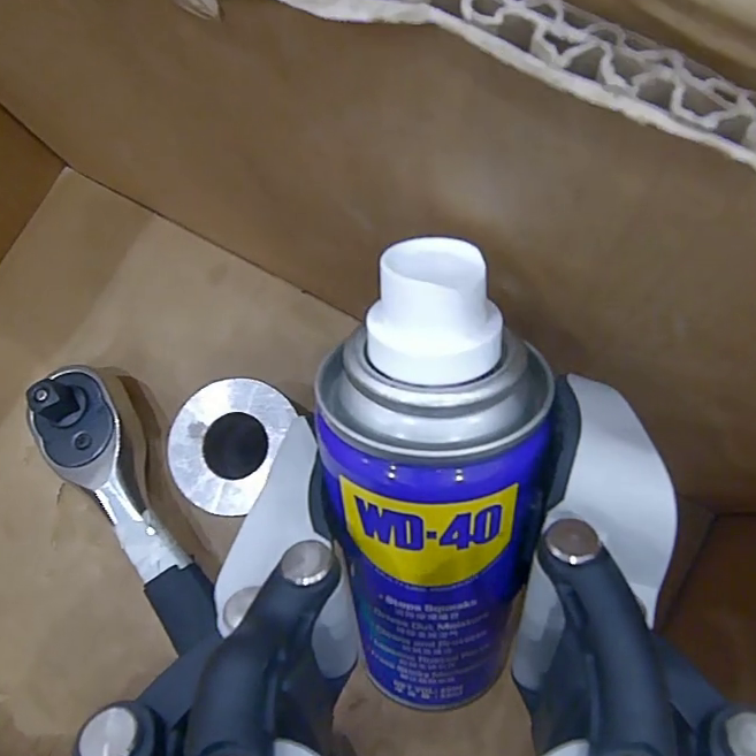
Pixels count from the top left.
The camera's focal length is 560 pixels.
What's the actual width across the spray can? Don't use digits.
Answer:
thirty-seven millimetres
